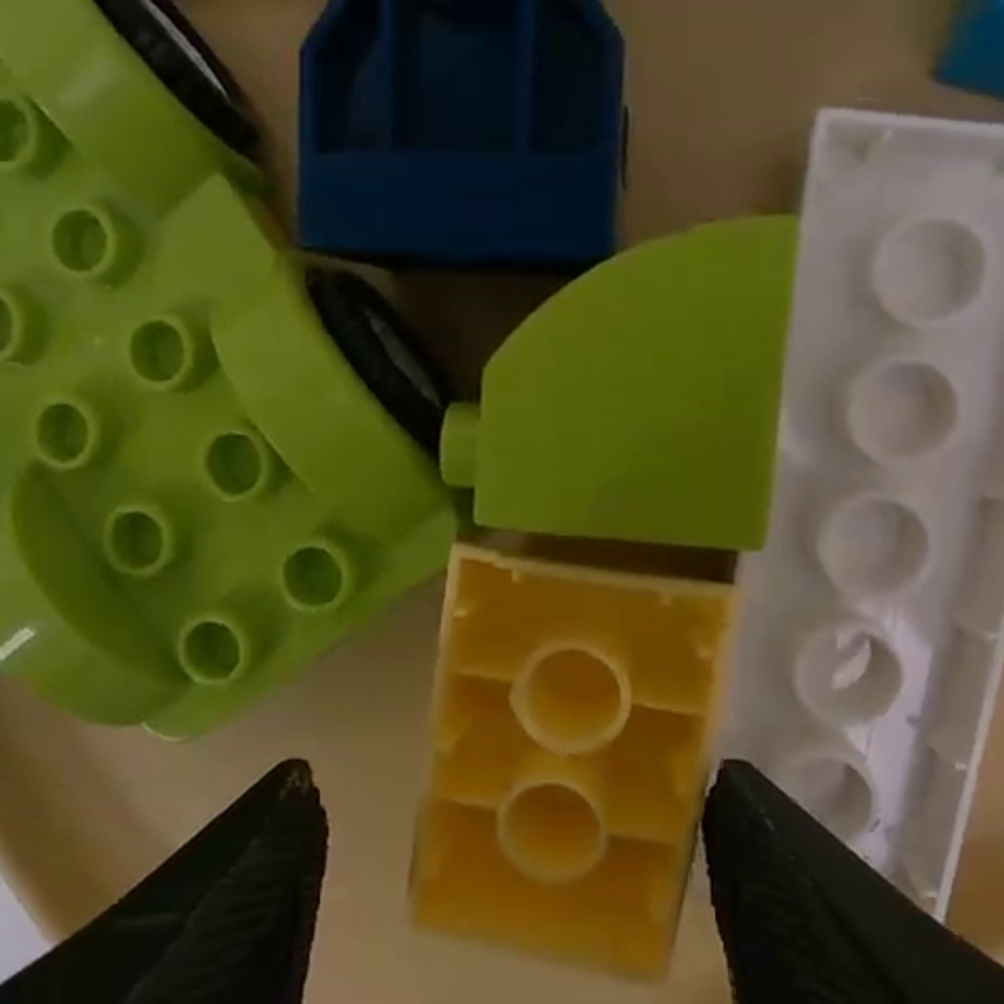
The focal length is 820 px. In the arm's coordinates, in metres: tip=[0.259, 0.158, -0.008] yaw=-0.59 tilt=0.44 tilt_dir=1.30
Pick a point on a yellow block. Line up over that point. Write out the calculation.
Yellow block: at (574, 764)
Going straight down, the gripper lands at: (511, 806)
Gap right in the picture ≈ 0.008 m
Gap up in the picture ≈ 0.009 m
Picture right, in the arm's axes = (cos(yaw), sin(yaw)) = (cos(-0.59), sin(-0.59)) = (0.831, -0.556)
Picture up, in the arm's axes = (-sin(yaw), cos(yaw)) = (0.556, 0.831)
Move = gap right × picture right + gap up × picture up = 0.008 × (0.831, -0.556) + 0.009 × (0.556, 0.831) = (0.012, 0.003) m
Target = tip + move = (0.259, 0.158) + (0.012, 0.003) = (0.271, 0.161) m
Length of the move = √(0.012² + 0.003²) = 0.012 m
Lined up before the move (within 0.02 m)? 0.012 < 0.02, so yes
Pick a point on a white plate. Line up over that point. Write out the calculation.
White plate: at (910, 505)
Going straight down, the gripper lands at: (511, 806)
Gap right in the picture ≈ 0.047 m
Gap up in the picture ≈ 0.034 m
Picture right, in the arm's axes = (cos(yaw), sin(yaw)) = (cos(-0.59), sin(-0.59)) = (0.831, -0.556)
Picture up, in the arm's axes = (-sin(yaw), cos(yaw)) = (0.556, 0.831)
Move = gap right × picture right + gap up × picture up = 0.047 × (0.831, -0.556) + 0.034 × (0.556, 0.831) = (0.058, 0.002) m
Target = tip + move = (0.259, 0.158) + (0.058, 0.002) = (0.317, 0.160) m
Length of the move = √(0.058² + 0.002²) = 0.058 m
Lined up before the move (within 0.02 m)? 0.058 ≥ 0.02, so no
